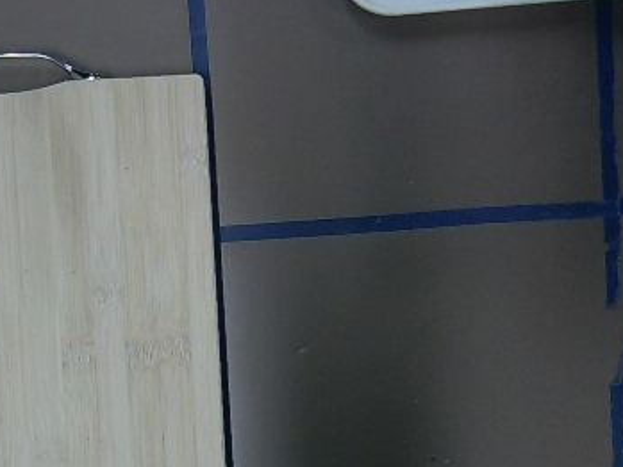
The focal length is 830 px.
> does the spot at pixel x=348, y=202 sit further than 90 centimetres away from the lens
no
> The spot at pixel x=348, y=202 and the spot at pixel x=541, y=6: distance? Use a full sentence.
Measured point to point, the spot at pixel x=348, y=202 and the spot at pixel x=541, y=6 are 16.3 centimetres apart.
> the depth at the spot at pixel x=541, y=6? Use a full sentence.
The spot at pixel x=541, y=6 lies at roughly 51.5 centimetres from the camera.
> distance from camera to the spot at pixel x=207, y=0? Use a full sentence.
Looking through the camera, the spot at pixel x=207, y=0 is about 50.1 centimetres away.
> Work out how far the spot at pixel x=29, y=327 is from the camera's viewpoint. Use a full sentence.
The camera is separated from the spot at pixel x=29, y=327 by 48.3 centimetres.
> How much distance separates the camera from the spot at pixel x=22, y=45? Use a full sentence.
The camera sees the spot at pixel x=22, y=45 at a depth of 49.3 centimetres.
